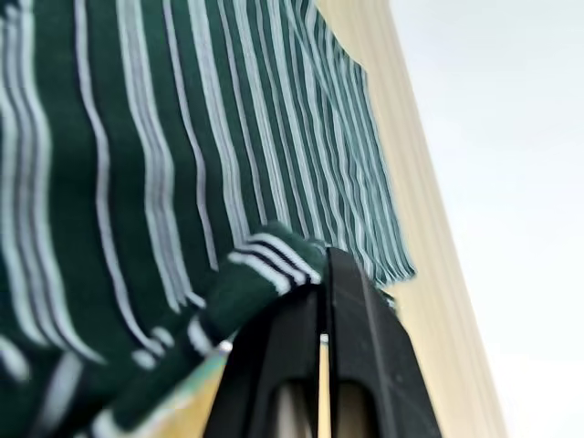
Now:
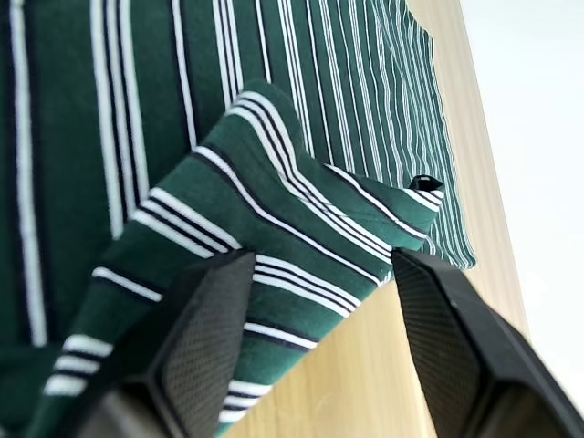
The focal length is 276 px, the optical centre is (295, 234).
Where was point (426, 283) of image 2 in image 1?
on the gripper
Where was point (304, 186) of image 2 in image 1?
moved
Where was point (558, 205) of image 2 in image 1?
[478, 216]
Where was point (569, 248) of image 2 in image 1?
[490, 253]
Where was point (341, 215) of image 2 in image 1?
moved
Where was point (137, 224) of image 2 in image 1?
moved
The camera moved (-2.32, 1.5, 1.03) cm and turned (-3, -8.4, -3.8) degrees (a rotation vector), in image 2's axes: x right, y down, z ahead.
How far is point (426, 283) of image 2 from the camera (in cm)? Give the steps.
In image 1: it moves with the camera, so can't triangulate
Depth by eye ~ 7.2 cm
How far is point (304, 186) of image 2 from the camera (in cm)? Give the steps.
In image 1: it moved, so can't triangulate
Depth by eye ~ 13.1 cm
